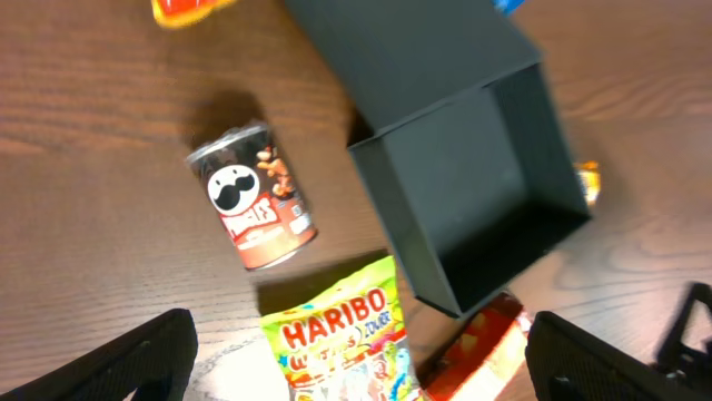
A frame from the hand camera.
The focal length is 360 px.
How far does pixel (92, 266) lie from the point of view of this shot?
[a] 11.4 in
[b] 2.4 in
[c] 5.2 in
[a] 11.4 in
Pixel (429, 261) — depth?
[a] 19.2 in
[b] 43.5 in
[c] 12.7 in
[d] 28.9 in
[c] 12.7 in
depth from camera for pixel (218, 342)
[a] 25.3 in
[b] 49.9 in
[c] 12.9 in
[c] 12.9 in
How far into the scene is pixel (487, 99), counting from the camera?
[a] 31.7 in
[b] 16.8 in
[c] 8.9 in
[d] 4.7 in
[b] 16.8 in
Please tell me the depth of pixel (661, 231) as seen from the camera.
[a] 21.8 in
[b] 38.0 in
[a] 21.8 in
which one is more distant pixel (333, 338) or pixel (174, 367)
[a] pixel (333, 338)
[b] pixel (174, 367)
[a] pixel (333, 338)
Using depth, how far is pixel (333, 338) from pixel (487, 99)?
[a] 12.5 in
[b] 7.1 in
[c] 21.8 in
[a] 12.5 in
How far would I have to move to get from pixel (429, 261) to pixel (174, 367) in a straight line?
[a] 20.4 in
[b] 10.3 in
[b] 10.3 in
